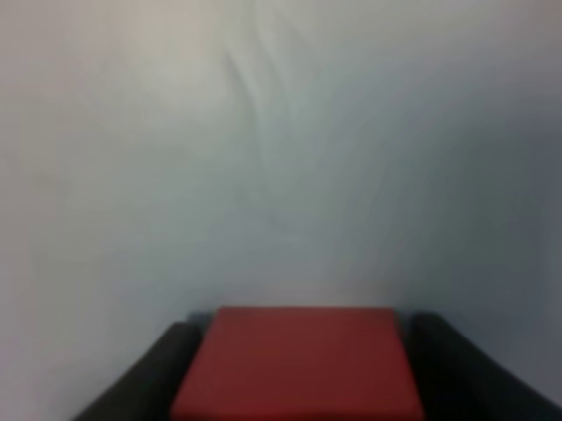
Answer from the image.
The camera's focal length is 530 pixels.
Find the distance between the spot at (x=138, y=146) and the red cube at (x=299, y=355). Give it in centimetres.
I'd say 5.5 centimetres.
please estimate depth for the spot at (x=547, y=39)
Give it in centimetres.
I'd say 10.3 centimetres.
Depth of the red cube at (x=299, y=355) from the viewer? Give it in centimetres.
10.5 centimetres.
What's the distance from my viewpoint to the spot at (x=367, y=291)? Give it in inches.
Somewhere near 4.6 inches.
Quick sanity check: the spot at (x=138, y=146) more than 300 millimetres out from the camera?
Nope.
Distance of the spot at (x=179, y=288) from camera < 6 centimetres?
Nope.
